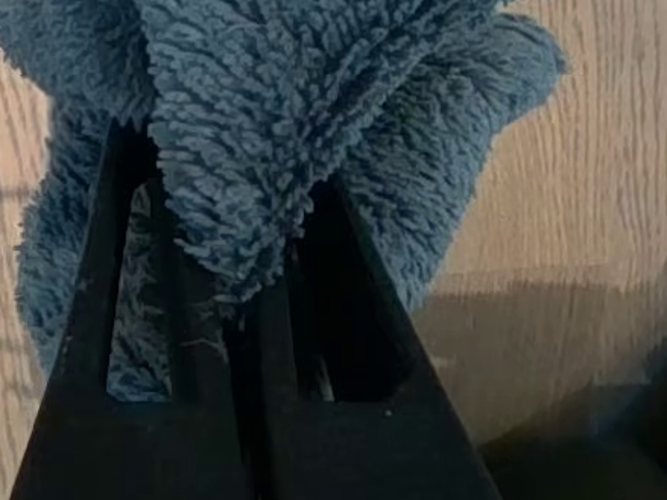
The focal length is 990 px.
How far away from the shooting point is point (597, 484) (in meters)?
0.570

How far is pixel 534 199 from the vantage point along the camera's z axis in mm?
552

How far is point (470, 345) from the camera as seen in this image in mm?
592

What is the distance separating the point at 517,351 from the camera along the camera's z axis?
0.599 m

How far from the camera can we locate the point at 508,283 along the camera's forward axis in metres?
0.575

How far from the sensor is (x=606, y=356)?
610mm

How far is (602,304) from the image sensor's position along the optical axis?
59.2cm

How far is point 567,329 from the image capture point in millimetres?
597

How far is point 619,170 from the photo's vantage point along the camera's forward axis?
55.1cm
